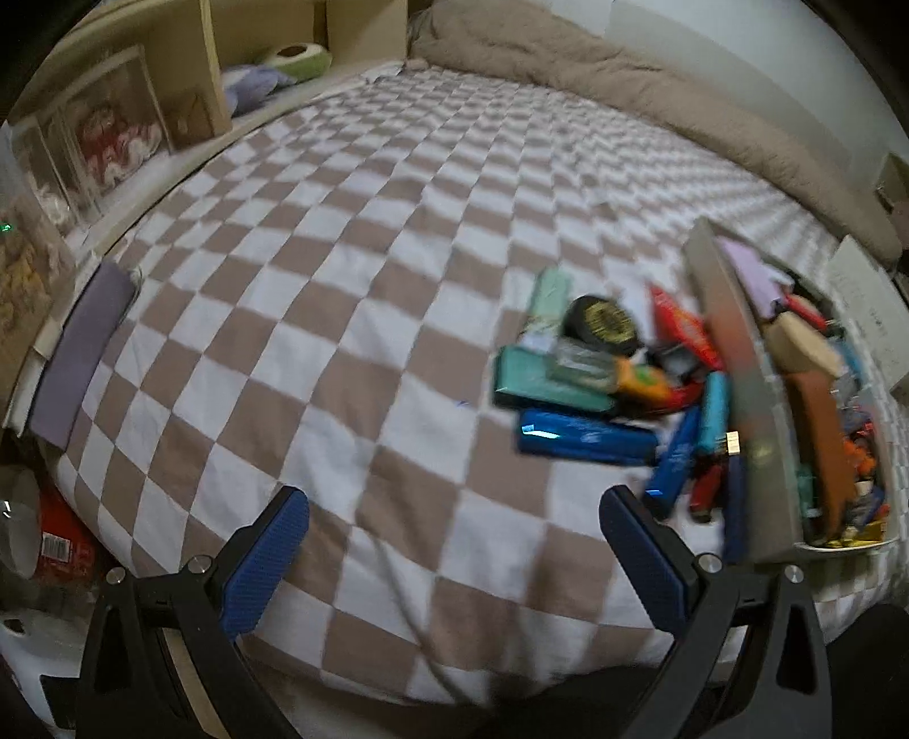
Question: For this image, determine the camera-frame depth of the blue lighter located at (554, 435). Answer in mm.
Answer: Maybe 156 millimeters.

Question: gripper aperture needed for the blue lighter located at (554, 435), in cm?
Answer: Looks like 2.0 centimeters.

